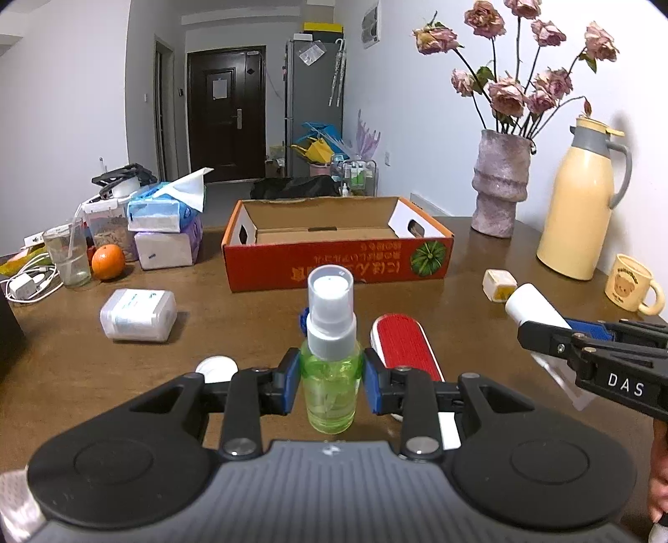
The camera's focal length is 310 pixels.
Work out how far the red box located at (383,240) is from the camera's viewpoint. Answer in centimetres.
41.7 centimetres
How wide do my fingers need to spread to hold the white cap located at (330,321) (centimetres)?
1.7 centimetres
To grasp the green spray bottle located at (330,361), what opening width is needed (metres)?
0.027 metres
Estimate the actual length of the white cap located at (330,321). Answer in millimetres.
40 millimetres
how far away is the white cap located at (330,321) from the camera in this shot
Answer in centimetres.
11.6 centimetres
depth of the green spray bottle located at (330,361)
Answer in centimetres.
12.7 centimetres
